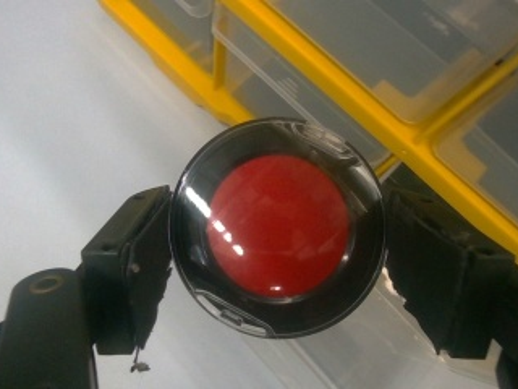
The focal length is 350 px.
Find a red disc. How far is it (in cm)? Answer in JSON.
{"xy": [279, 219], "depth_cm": 8.3}
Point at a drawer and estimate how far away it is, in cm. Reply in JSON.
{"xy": [264, 99], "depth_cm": 22.7}
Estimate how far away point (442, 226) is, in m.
0.074
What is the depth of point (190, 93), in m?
0.272
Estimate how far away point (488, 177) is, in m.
0.139
